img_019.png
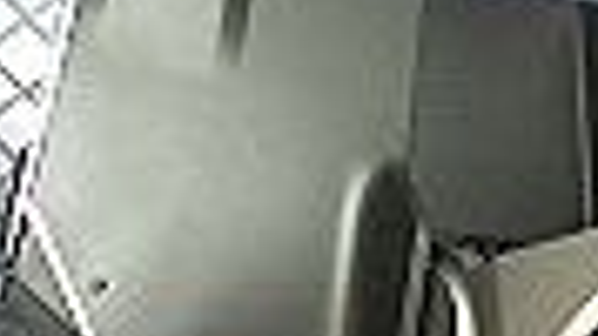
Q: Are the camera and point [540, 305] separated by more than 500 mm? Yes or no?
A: No
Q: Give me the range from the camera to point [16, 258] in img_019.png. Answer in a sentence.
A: Its depth is about 353 mm.
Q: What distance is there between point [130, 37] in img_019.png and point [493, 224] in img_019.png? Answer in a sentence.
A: The distance is about 295 mm.
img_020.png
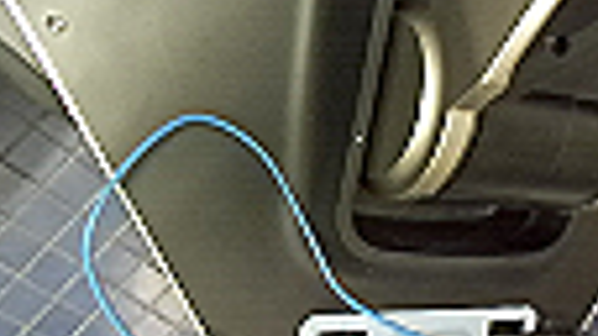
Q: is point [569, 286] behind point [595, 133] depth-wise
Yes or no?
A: Yes
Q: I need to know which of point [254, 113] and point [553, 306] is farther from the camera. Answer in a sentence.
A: Point [553, 306] is further.
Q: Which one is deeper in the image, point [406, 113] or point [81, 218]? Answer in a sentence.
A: Point [81, 218] is farther.
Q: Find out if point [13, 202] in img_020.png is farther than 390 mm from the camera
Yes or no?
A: Yes
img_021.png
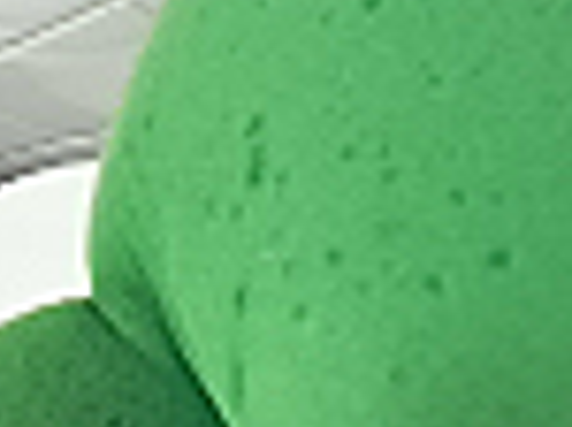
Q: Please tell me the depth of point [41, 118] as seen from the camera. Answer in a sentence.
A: The camera is 315 mm from point [41, 118].
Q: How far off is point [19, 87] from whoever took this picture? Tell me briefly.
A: Maybe 281 mm.
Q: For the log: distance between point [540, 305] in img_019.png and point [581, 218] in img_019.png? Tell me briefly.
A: Just about 243 mm.
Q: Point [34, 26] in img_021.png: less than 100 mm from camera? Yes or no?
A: No
